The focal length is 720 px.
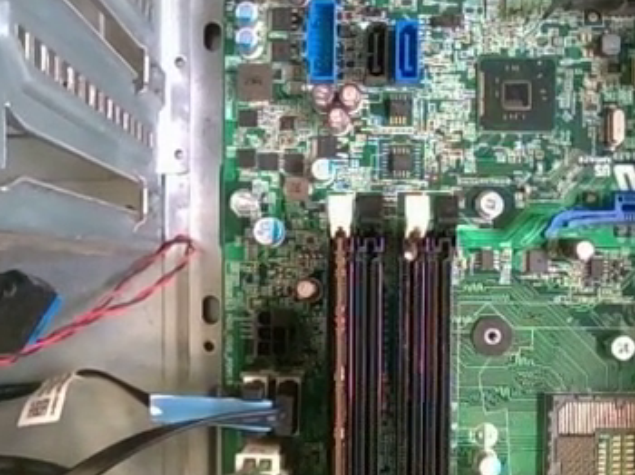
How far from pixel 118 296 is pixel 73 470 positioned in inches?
2.57

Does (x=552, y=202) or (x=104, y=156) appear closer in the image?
(x=104, y=156)

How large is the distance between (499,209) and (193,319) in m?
0.099

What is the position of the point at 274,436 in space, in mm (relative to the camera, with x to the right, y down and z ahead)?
(-12, 58, 206)

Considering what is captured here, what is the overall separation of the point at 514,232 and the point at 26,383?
15.9 cm

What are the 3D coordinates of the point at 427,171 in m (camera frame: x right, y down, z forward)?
(0.033, -0.019, 0.215)

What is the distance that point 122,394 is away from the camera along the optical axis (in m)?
0.224

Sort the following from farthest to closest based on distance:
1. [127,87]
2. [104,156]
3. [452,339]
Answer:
1. [452,339]
2. [127,87]
3. [104,156]

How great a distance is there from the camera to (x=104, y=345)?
0.226 m

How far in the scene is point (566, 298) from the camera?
21.3cm

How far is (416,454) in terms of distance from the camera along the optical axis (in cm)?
20.4

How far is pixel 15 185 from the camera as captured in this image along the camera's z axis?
118 mm

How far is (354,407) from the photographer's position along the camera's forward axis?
0.666 feet

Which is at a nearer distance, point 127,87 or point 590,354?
point 127,87

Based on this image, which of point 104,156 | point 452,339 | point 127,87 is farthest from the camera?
point 452,339

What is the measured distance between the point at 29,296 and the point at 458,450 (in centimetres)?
12.9

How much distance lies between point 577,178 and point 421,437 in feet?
0.294

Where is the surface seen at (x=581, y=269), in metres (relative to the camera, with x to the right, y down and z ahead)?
(0.079, 0.010, 0.213)

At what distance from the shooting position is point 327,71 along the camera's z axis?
0.214 m

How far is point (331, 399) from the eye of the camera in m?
0.205

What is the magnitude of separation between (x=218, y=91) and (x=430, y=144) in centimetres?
6.8

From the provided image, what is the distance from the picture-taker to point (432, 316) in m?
0.205

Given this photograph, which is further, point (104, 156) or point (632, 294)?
point (632, 294)
